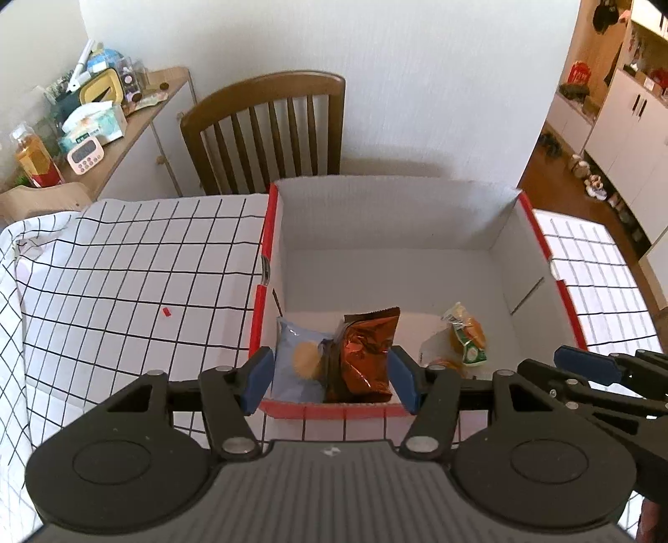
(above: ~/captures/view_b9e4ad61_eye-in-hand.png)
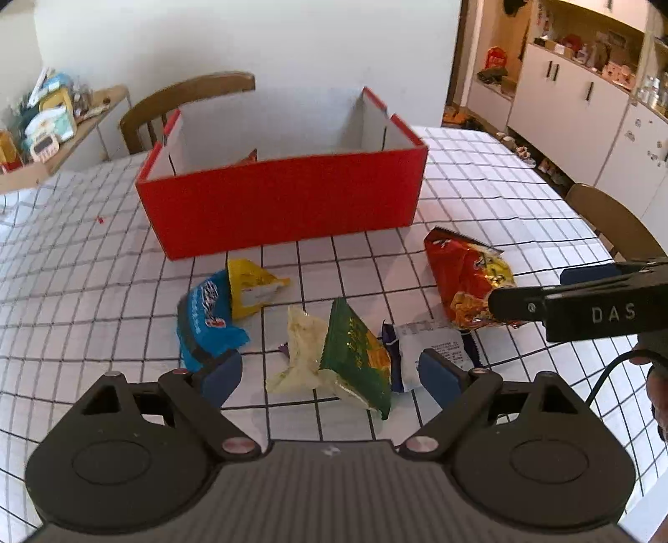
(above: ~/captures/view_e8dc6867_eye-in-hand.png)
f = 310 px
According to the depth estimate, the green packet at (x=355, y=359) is 181 mm from the camera.
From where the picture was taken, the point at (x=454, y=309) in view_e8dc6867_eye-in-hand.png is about 239 mm away.
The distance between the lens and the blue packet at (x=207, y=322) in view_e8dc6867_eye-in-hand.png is 223 mm.
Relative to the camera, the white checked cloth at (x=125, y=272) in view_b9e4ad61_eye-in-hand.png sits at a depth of 369 mm.
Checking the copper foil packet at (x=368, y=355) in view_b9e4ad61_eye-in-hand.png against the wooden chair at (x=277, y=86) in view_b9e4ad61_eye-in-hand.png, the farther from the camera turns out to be the wooden chair.
